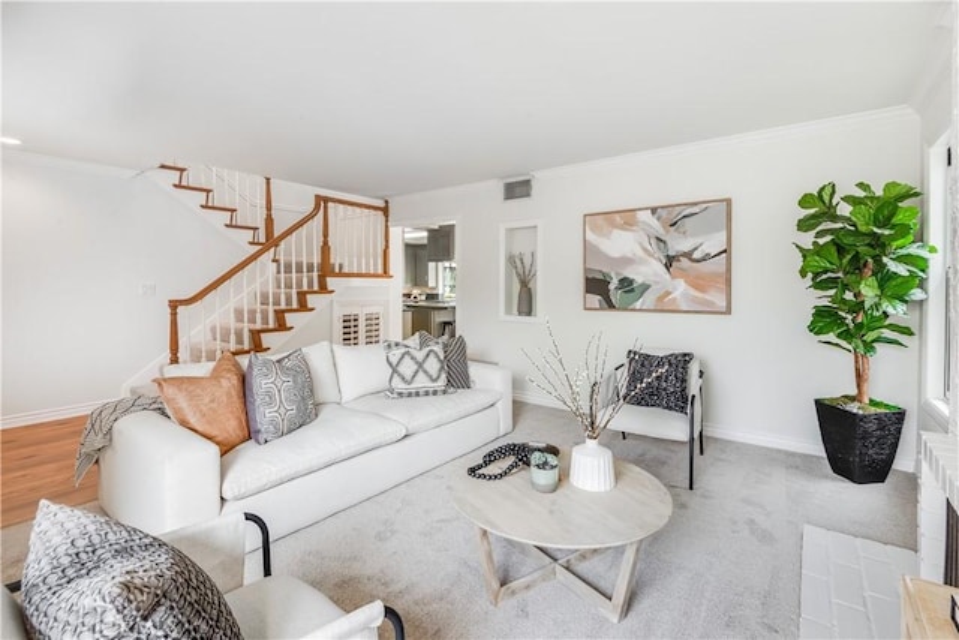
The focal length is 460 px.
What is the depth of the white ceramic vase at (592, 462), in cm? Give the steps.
Endpoints: (592, 439), (592, 492)
True size ≈ 22.6 cm
Size in the image = 492 - 439 = 53 px
Distance = focal length × true size / size in the image = 460 × 22.6 / 53 = 196.2 cm
